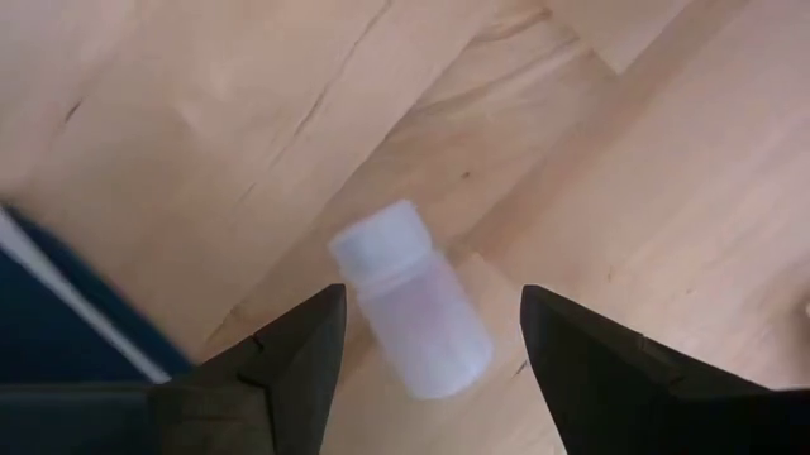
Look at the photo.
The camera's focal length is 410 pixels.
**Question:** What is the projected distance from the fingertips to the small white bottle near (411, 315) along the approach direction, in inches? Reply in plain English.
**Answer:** Along the gripper's pointing direction, the small white bottle near (411, 315) lies ahead of the fingertips by 0.9 inches.

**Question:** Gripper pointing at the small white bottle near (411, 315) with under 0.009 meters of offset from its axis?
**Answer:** No.

